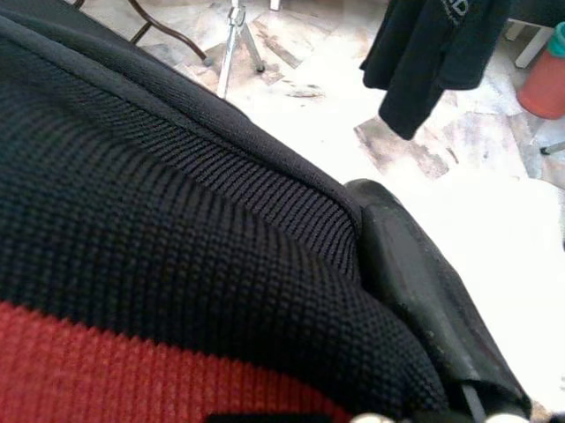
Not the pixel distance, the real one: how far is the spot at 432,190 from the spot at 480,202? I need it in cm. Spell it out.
Fifteen centimetres.
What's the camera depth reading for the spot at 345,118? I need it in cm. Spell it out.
One hundred sixteen centimetres.
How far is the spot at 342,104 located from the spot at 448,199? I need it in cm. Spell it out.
Forty-seven centimetres.
